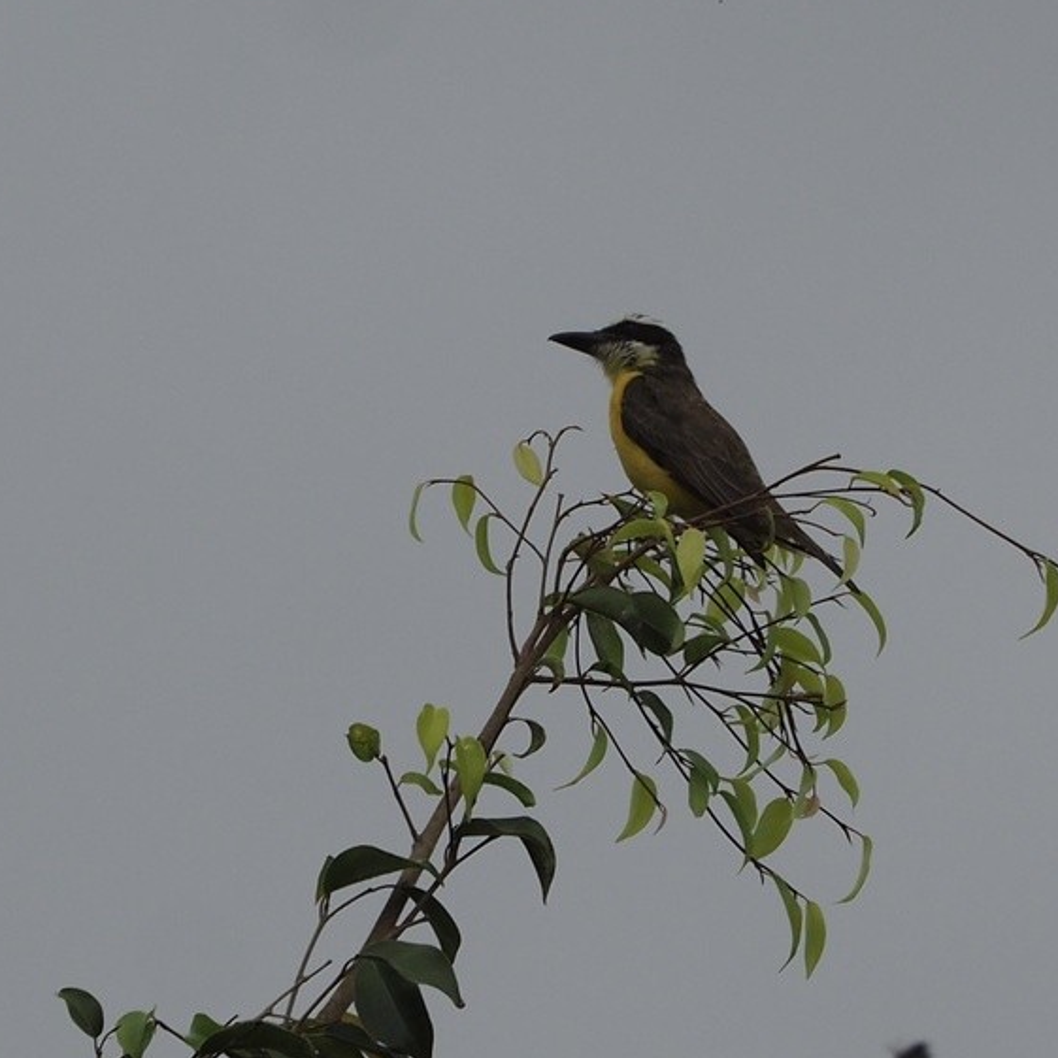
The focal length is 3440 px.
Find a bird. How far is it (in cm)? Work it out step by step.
Pixel: (685, 438)
Endpoints: (596, 330), (840, 578)
Size in pixels = √((840 − 596)² + (578 − 330)²) = 348 px
Physical size ≈ 19.0 cm
Distance from the camera = focal length × physical size / size in pixels = 3440 × 19.0 / 348 = 187.8 cm
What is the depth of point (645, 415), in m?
1.907
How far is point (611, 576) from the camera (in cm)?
135.0
